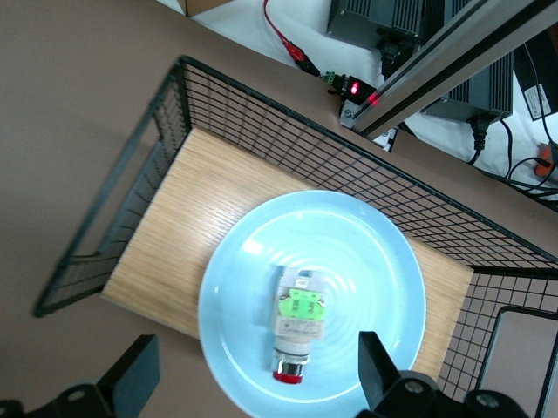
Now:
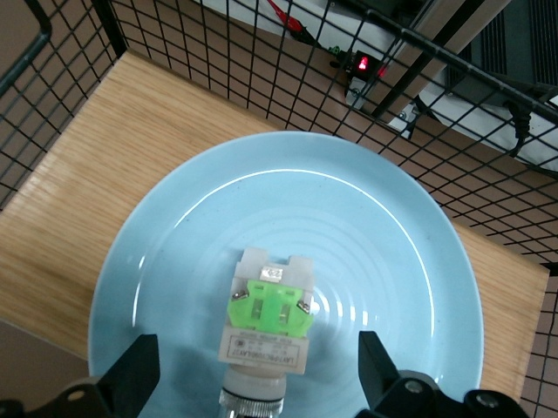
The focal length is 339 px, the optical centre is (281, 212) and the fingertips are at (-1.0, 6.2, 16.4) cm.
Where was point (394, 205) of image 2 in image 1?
[375, 233]
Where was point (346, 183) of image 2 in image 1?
[345, 219]
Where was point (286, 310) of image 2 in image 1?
[311, 305]
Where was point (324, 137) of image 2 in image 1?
[332, 192]
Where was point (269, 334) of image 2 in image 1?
[303, 319]
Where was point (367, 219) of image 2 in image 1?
[358, 242]
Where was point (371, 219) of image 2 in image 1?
[361, 241]
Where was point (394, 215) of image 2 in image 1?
[375, 239]
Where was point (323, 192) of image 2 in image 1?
[330, 225]
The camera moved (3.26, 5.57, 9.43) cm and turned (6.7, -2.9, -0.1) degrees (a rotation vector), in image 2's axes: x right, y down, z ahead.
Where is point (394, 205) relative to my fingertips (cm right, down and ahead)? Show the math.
Same point in image 1: (375, 233)
Lens distortion: small
Corrected for the turn = (375, 233) rotated by (-6.7, 2.9, 0.1) degrees = (395, 274)
Disparity in y = 274 - 205 = 69 px
Pixels from centre = 274 - 212 = 62 px
Depth = (focal length · move down - pixels from centre · move ahead) / disparity = (339 · 5.57 - 62 · 9.43) / 69 = (1888.23 - 584.66) / 69 = 1303.57 / 69 = 18.9 cm
Right of the camera = (x - centre x) · depth / focal length = (394 - 281) · 18.9 / 339 = 6.3 cm
Down from the camera = (y - centre y) · depth / focal length = (205 - 212) · 18.9 / 339 = -0.4 cm
From the fingertips = (right, down, depth) - fingertips = (6.3, -0.4, 18.9) - (-1.0, 6.2, 16.4) = (7.3, -6.6, 2.5) cm
If I closed now, would that point be between the fingertips? no
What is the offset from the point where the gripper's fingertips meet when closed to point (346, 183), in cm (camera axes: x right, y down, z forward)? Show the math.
Same point in image 1: (345, 219)
Lens distortion: small
Corrected for the turn = (345, 219) rotated by (-6.7, 2.9, 0.1) degrees = (364, 259)
Disparity in y = 259 - 183 = 76 px
Pixels from centre = 259 - 212 = 47 px
Depth = (focal length · move down - pixels from centre · move ahead) / disparity = (339 · 5.57 - 47 · 9.43) / 76 = (1888.23 - 443.21) / 76 = 1445.02 / 76 = 19.0 cm
Right of the camera = (x - centre x) · depth / focal length = (346 - 281) · 19.0 / 339 = 3.6 cm
Down from the camera = (y - centre y) · depth / focal length = (183 - 212) · 19.0 / 339 = -1.6 cm
From the fingertips = (right, down, depth) - fingertips = (3.6, -1.6, 19.0) - (-1.0, 6.2, 16.4) = (4.6, -7.8, 2.6) cm
If I closed now, would that point be between the fingertips? no
